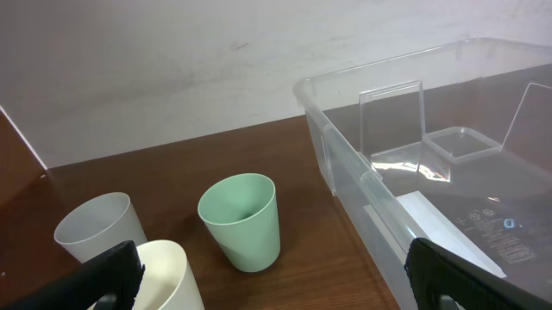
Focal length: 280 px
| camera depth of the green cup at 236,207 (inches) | 12.6 |
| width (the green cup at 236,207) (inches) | 2.6 |
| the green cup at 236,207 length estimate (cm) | 10.1 |
